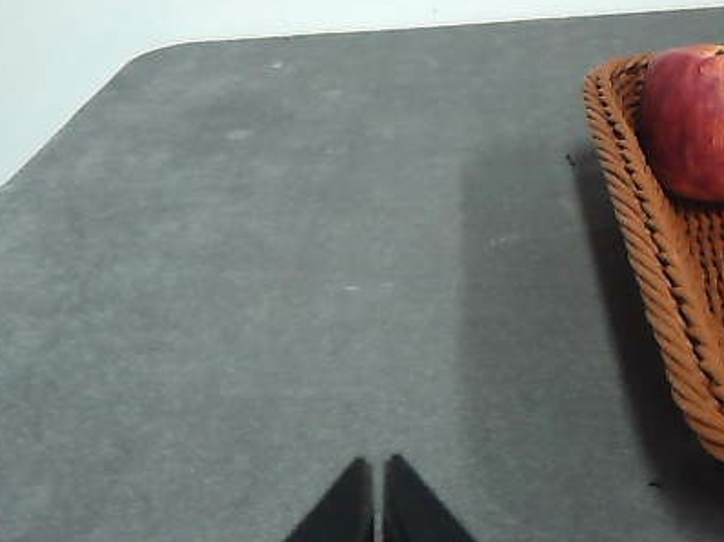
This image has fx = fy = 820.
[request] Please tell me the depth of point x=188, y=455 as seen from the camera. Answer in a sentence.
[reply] In this image, the depth of point x=188, y=455 is roughly 29.8 cm.
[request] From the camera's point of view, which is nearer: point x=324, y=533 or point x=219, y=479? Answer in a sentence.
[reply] Depth-wise, of point x=324, y=533 and point x=219, y=479, the nearer is point x=324, y=533.
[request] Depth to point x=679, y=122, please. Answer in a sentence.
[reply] The depth at point x=679, y=122 is 36.2 cm.
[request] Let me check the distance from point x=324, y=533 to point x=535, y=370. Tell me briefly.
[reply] Straight-line distance, point x=324, y=533 to point x=535, y=370: 23.2 cm.
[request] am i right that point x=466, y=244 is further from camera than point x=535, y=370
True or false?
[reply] True
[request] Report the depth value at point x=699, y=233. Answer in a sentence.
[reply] The camera sees point x=699, y=233 at a depth of 36.9 cm.
